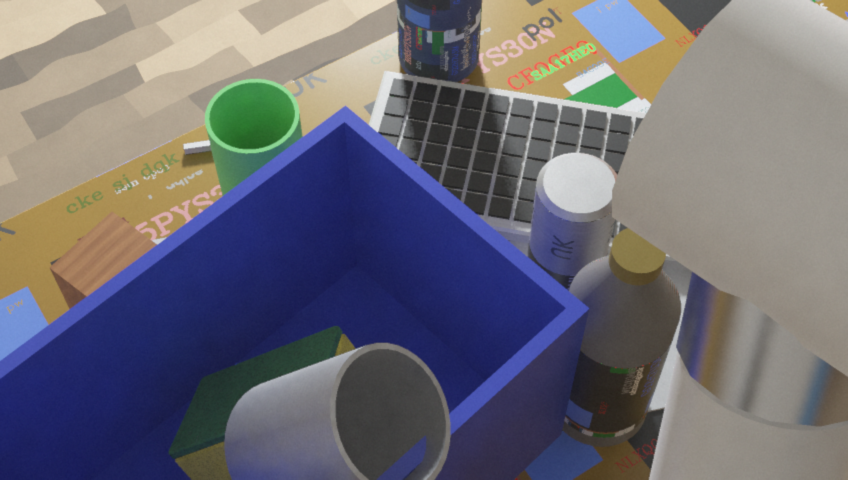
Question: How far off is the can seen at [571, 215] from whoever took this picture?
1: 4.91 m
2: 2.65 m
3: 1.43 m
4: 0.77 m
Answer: 4

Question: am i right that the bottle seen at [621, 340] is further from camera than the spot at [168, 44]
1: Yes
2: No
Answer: 2

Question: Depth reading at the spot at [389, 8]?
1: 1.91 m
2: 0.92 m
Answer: 1

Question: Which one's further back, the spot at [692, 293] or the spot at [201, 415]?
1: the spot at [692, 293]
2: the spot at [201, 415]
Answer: 2

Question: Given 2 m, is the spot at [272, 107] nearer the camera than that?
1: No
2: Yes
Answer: 2

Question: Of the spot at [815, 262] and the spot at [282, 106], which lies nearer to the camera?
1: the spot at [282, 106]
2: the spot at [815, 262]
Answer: 2

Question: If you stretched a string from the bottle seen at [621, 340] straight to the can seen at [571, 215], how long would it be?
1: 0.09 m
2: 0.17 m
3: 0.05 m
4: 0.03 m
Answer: 1

